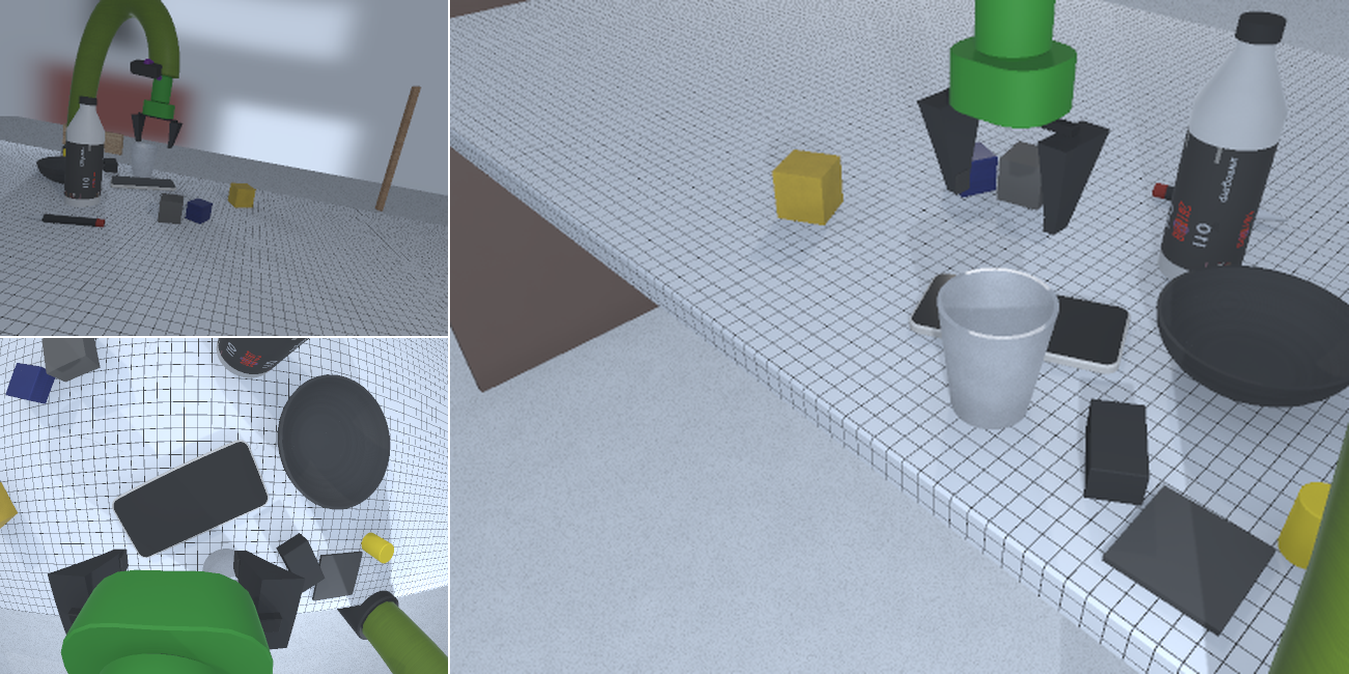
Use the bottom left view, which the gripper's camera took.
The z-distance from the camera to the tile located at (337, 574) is 304 millimetres.
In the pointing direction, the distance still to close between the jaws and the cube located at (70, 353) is 58 millimetres.
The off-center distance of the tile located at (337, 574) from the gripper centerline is 199 millimetres right.
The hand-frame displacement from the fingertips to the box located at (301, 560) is 128 millimetres right, 44 millimetres down and 81 millimetres forward.
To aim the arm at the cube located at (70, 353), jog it 104 millimetres left and 173 millimetres up.
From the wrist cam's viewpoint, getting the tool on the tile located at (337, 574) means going down.
